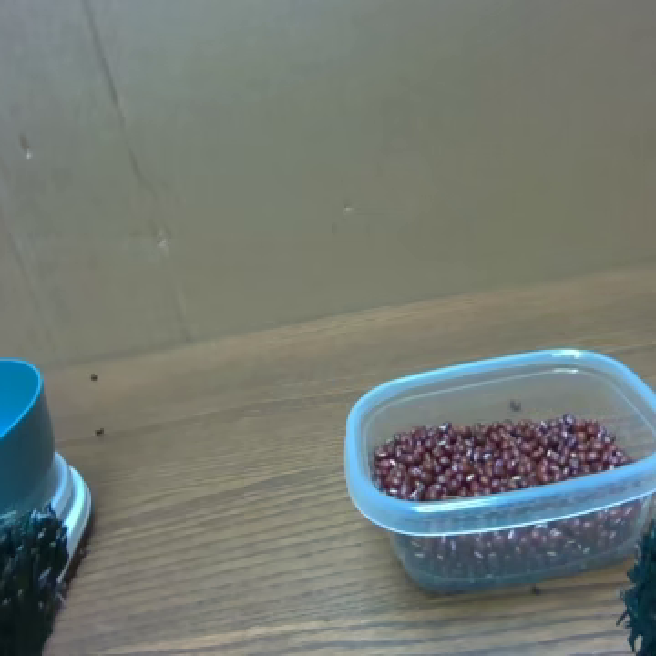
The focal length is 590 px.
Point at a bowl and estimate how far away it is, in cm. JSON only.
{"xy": [525, 536], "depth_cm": 26.2}
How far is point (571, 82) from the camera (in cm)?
55.0
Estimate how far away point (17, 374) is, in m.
0.385
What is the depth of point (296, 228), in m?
0.595
